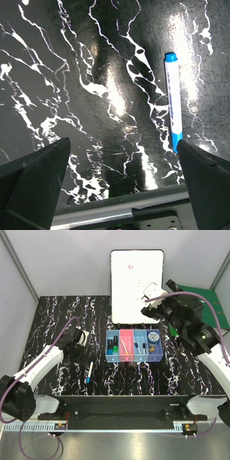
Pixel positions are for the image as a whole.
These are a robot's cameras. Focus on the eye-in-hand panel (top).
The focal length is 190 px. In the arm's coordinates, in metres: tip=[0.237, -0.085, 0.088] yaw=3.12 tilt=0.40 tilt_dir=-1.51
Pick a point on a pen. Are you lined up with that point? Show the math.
Pen: pixel (173, 102)
Where the gripper would land: (127, 102)
Gap right in the image: about 0.052 m
Gap up in the image: about 0.005 m
Image right, in the arm's axes = (cos(yaw), sin(yaw)) = (cos(3.12), sin(3.12)) = (-1.000, 0.022)
Image up, in the arm's axes = (-sin(yaw), cos(yaw)) = (-0.022, -1.000)
Move = gap right * image right + gap up * image up = 0.052 * (-1.000, 0.022) + 0.005 * (-0.022, -1.000) = (-0.052, -0.004) m
Goal = tip + move = (0.237, -0.085) + (-0.052, -0.004) = (0.185, -0.089) m
Length of the move = sqrt((-0.052)^2 + (-0.004)^2) = 0.052 m
Lined up (within 0.02 m)? 0.052 >= 0.02, so no
